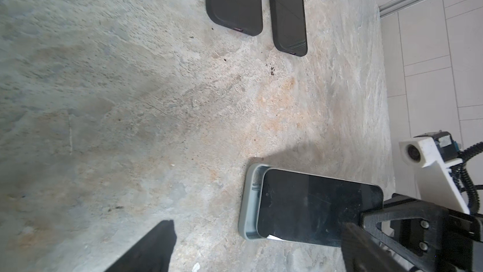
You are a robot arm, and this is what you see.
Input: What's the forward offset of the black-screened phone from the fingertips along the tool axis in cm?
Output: 9.9 centimetres.
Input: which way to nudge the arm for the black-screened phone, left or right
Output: Right.
